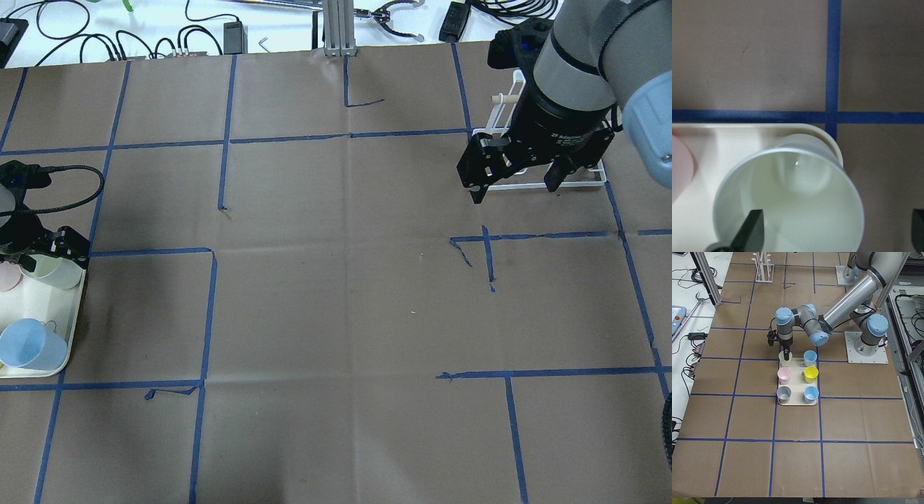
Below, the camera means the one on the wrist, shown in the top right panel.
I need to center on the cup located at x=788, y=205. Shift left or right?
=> left
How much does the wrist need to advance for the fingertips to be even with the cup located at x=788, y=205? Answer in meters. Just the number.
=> 0.027
